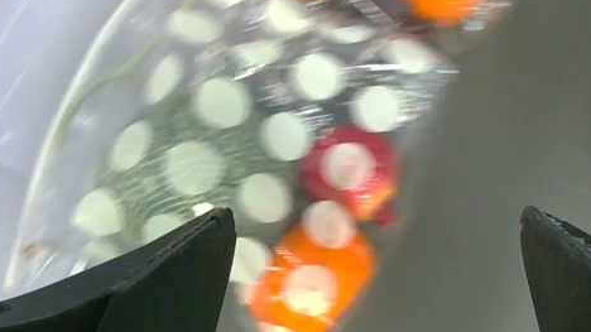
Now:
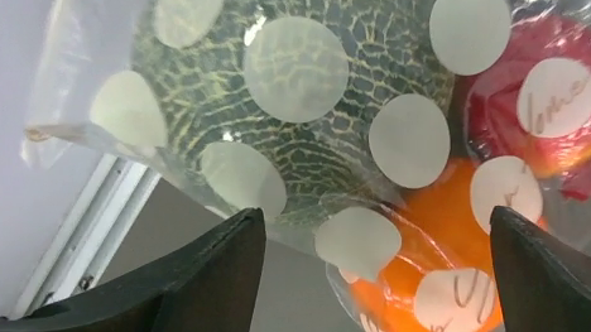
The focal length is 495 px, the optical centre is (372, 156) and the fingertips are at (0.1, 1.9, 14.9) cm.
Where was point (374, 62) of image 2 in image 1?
[238, 158]
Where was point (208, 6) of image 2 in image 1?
[141, 146]
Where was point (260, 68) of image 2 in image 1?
[174, 169]
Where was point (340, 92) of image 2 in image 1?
[216, 175]
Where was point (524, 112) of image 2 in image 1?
[329, 176]
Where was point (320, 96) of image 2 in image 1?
[209, 179]
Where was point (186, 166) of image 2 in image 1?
[135, 239]
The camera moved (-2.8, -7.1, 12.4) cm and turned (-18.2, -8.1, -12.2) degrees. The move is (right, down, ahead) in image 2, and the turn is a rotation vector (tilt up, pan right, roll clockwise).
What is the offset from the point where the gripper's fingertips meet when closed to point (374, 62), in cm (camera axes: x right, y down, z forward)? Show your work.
Same point in image 1: (238, 158)
Lens distortion: small
Corrected for the turn = (238, 158) rotated by (18.2, 8.1, 12.2) degrees = (325, -24)
Parallax in y = -24 - 62 = -86 px
Pixels from centre = -24 - 156 = -180 px
Depth = (focal length * move down - pixels from centre * move ahead) / parallax = (495 * (-7.1) - (-180) * 12.4) / (-86) = (-3514.5 - (-2232)) / (-86) = -1282.5 / (-86) = 14.9 cm
Right of the camera = (x - centre x) * depth / focal length = (374 - 372) * 14.9 / 495 = 0.1 cm
Down from the camera = (y - centre y) * depth / focal length = (62 - 156) * 14.9 / 495 = -2.8 cm
Offset = (right, down, depth) - fingertips = (0.1, -2.8, 14.9) - (0.1, 1.9, 14.9) = (0.0, -4.7, 0.0) cm
Is that point where the fingertips would close? no
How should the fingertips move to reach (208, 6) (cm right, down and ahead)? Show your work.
Same point in image 1: (141, 146)
Lens distortion: small
Corrected for the turn = (141, 146) rotated by (18.2, 8.1, 12.2) degrees = (232, -56)
Parallax in y = -56 - 6 = -62 px
Pixels from centre = -56 - 156 = -212 px
Depth = (focal length * move down - pixels from centre * move ahead) / parallax = (495 * (-7.1) - (-212) * 12.4) / (-62) = (-3514.5 - (-2628.8)) / (-62) = -885.7 / (-62) = 14.3 cm
Right of the camera = (x - centre x) * depth / focal length = (208 - 372) * 14.3 / 495 = -4.7 cm
Down from the camera = (y - centre y) * depth / focal length = (6 - 156) * 14.3 / 495 = -4.3 cm
Offset = (right, down, depth) - fingertips = (-4.7, -4.3, 14.3) - (0.1, 1.9, 14.9) = (-4.8, -6.2, -0.6) cm
Is that point where the fingertips would close? no
